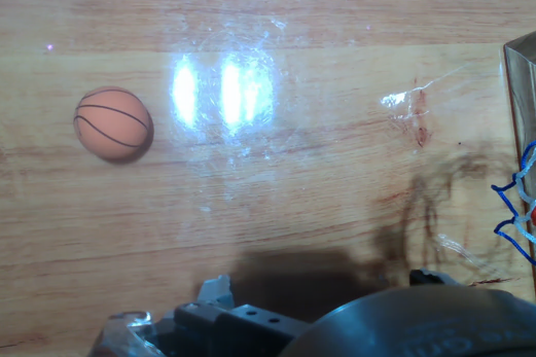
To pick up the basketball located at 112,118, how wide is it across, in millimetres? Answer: I'd put it at 58 millimetres.
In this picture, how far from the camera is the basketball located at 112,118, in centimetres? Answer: The basketball located at 112,118 sits about 37.1 centimetres away.
